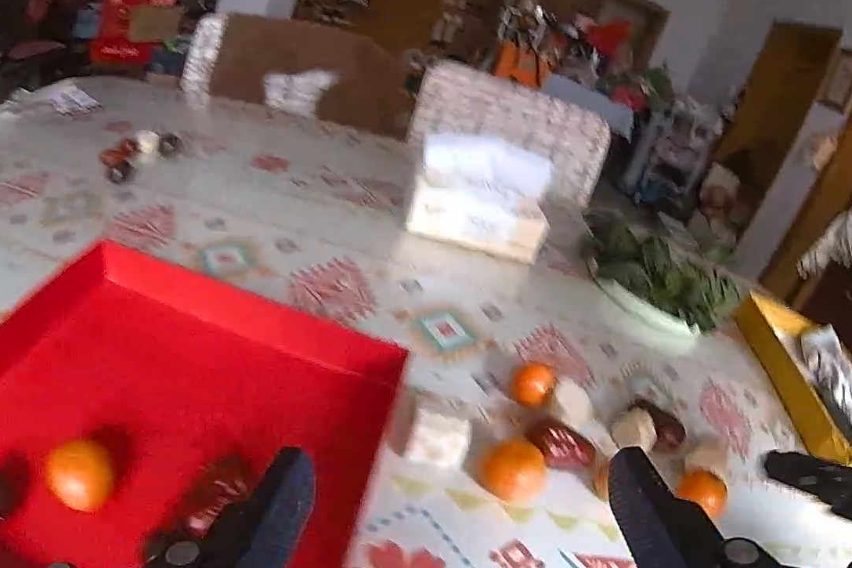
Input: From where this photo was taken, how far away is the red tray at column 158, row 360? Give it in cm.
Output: 24.7 cm.
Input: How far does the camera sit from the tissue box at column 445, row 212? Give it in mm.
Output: 459 mm.
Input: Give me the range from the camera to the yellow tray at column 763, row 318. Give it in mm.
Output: 541 mm.
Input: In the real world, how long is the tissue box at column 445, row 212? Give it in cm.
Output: 14.2 cm.
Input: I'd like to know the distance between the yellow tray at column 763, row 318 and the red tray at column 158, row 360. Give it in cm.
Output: 64.5 cm.
